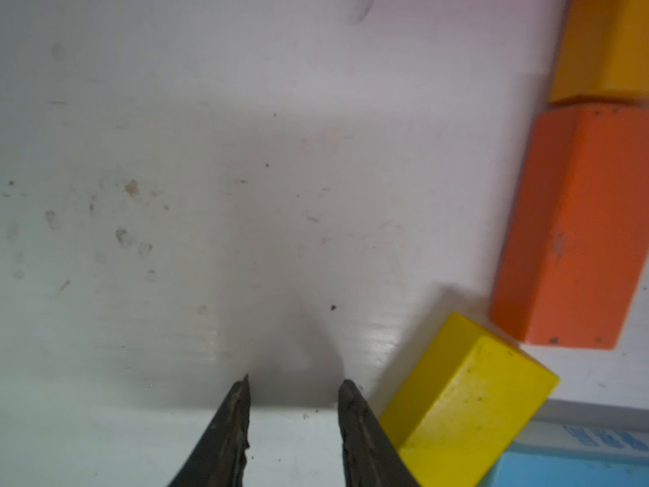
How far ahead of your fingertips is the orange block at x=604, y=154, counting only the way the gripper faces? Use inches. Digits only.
0.2
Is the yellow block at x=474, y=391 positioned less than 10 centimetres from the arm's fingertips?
yes
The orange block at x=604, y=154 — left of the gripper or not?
no
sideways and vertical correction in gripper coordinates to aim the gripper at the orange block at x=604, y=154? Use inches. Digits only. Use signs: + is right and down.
[3.0, -3.0]
